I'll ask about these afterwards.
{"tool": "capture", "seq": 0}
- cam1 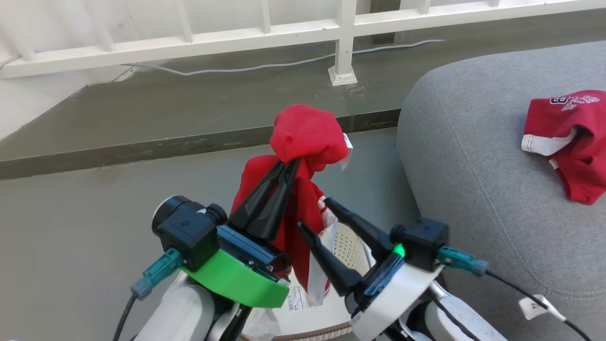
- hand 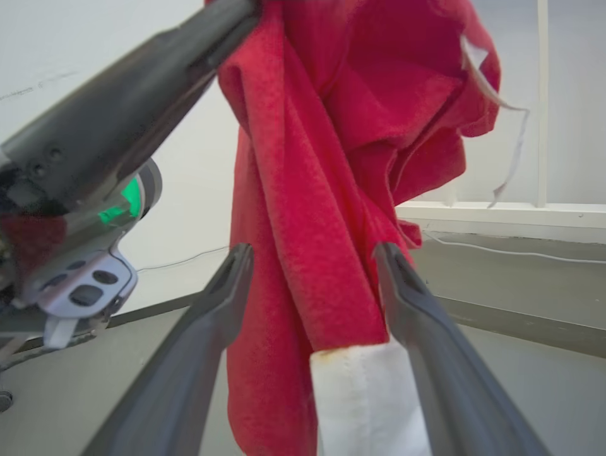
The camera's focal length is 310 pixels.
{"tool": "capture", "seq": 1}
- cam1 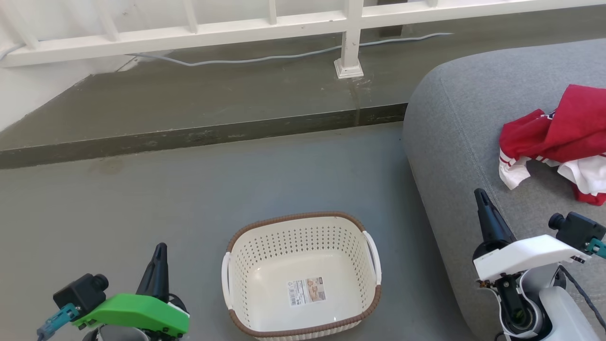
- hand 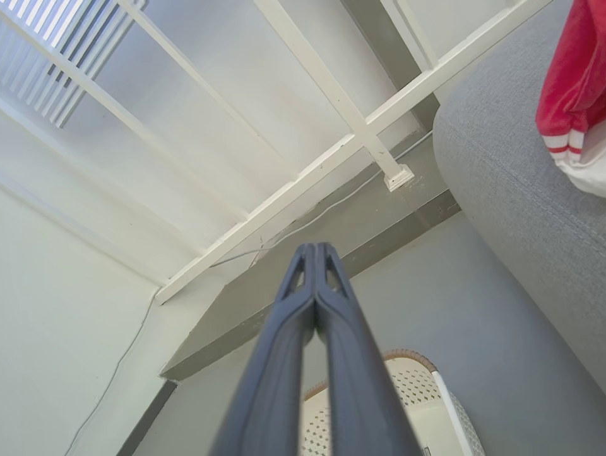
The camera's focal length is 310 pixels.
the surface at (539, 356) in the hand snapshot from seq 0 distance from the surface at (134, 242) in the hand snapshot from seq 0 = 1103 mm.
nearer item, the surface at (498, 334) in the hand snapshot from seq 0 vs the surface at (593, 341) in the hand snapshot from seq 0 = The surface at (593, 341) in the hand snapshot from seq 0.
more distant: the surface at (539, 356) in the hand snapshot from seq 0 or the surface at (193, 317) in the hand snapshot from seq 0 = The surface at (539, 356) in the hand snapshot from seq 0.
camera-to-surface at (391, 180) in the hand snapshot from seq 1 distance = 800 mm.
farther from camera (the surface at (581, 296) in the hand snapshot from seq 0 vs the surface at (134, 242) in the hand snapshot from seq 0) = The surface at (134, 242) in the hand snapshot from seq 0.
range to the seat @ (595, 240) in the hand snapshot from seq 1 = 202 mm.
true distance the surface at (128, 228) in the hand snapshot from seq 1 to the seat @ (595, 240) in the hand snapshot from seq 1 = 1064 mm.
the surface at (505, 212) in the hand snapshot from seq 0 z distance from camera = 702 mm.
